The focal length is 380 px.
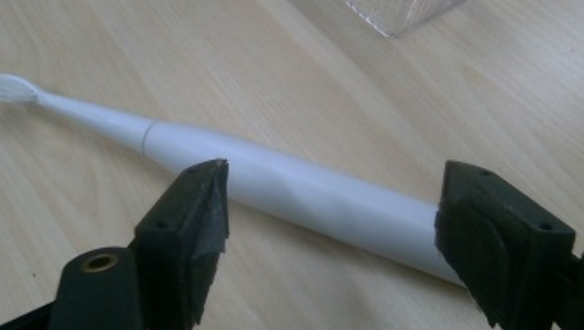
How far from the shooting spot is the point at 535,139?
187mm

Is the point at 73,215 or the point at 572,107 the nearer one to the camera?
the point at 73,215

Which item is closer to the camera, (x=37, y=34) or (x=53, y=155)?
(x=53, y=155)

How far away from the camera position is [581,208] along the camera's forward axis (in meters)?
0.170

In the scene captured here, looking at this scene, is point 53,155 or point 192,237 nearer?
point 192,237

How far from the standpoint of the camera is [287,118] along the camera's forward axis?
0.185 m

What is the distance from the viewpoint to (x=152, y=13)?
0.215 m

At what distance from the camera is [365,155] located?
17.8 centimetres

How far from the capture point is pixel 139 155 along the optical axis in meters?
0.173

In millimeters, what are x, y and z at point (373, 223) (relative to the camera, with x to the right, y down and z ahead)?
(31, 22, 144)

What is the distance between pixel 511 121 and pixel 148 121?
0.174 m

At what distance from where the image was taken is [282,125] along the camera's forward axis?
18.3cm

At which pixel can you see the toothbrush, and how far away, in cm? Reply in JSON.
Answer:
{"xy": [322, 200], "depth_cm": 14.7}

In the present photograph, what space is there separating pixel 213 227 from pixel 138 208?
8.9 cm

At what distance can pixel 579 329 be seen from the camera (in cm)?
6.3

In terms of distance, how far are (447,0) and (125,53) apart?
0.182 metres

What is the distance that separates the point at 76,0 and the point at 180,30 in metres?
0.065

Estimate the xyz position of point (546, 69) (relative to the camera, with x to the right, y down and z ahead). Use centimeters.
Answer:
(14.2, -5.4, 20.9)
